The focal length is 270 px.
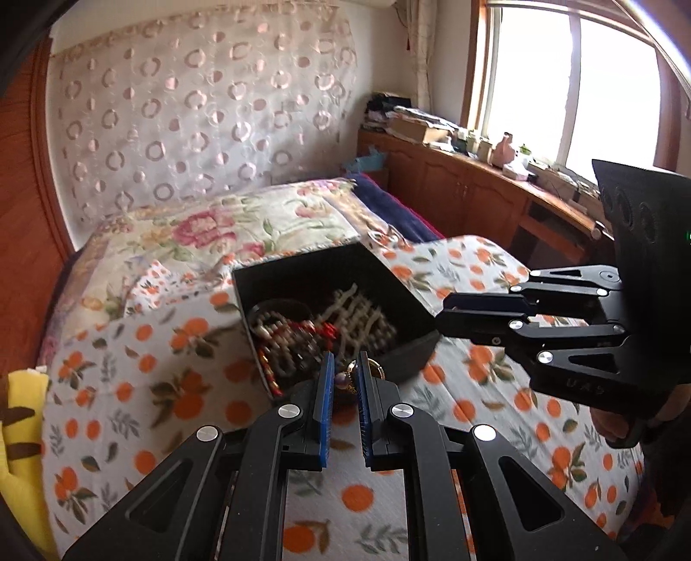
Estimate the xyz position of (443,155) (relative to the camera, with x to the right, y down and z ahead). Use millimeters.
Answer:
(589, -829, 1360)

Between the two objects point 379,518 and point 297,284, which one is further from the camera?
point 297,284

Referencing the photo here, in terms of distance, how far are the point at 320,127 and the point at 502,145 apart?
1329mm

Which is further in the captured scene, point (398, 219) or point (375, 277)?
point (398, 219)

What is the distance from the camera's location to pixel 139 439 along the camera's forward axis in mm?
139

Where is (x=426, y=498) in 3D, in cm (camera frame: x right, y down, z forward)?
(1.8, 4.6, 4.4)

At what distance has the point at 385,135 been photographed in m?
1.729

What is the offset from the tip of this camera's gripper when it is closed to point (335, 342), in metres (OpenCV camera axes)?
(-0.007, 0.005, 0.082)

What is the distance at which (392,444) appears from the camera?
0.069 m

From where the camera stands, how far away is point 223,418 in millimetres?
171

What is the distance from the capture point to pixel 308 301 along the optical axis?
26.3 centimetres

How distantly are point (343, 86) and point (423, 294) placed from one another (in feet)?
6.821

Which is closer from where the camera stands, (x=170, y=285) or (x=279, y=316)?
(x=279, y=316)

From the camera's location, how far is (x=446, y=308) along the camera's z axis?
0.165 meters

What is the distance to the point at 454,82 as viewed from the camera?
1385 mm

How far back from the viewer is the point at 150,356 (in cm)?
20.0

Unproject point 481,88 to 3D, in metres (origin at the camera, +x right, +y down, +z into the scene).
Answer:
(0.996, -1.499, 1.309)

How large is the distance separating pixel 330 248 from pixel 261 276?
0.227ft

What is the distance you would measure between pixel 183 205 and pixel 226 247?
0.541 m

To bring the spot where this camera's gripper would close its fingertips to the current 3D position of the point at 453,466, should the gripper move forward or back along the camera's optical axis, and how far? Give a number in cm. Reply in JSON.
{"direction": "back", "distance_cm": 6.6}

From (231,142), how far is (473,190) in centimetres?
163.3

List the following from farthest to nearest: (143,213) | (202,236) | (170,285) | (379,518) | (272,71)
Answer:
(272,71) → (143,213) → (202,236) → (170,285) → (379,518)

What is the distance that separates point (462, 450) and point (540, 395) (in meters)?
0.210

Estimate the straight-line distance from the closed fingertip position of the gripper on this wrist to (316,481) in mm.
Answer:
94

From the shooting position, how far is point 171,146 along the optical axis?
52.33 inches

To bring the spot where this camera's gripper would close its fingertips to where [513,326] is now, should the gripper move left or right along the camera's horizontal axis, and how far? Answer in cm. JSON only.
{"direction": "right", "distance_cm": 8.6}

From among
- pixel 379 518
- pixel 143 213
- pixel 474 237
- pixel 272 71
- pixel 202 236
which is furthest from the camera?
pixel 272 71
